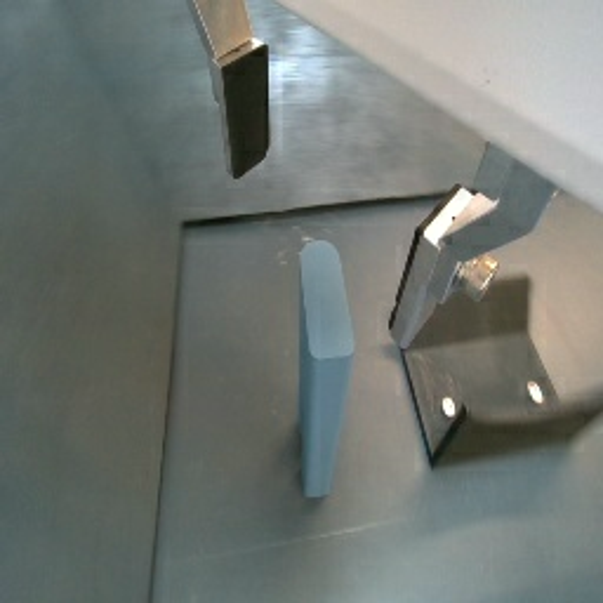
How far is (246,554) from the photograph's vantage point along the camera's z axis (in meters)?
0.257

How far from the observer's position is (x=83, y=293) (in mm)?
278

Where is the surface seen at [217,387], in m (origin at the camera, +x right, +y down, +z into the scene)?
(-0.066, 0.054, 0.317)

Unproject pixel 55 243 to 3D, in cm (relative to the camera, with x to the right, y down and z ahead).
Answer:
(-17.9, -3.4, 27.4)

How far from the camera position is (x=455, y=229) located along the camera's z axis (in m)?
0.093

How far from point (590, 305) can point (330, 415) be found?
0.319m

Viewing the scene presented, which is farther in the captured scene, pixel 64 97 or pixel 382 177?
pixel 382 177

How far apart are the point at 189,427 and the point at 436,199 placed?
1.065 feet

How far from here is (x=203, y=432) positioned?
0.299 meters

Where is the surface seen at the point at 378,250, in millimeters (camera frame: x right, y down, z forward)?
(88, -42, 390)

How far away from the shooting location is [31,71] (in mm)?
312

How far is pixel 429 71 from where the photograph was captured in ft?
0.227

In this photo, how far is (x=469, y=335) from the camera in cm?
32.8

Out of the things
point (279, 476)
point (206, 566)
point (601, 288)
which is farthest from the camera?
point (601, 288)

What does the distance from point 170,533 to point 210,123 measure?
29.6cm

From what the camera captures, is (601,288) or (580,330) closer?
(580,330)

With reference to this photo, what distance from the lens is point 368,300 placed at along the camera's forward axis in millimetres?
360

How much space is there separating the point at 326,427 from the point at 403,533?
11.5cm

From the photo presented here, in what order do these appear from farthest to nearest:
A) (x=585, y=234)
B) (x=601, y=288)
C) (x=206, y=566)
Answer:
(x=585, y=234), (x=601, y=288), (x=206, y=566)

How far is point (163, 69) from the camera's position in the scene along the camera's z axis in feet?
1.252

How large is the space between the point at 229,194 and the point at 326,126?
0.119m

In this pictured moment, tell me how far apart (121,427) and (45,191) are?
0.149 metres

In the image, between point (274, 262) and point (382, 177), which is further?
point (382, 177)
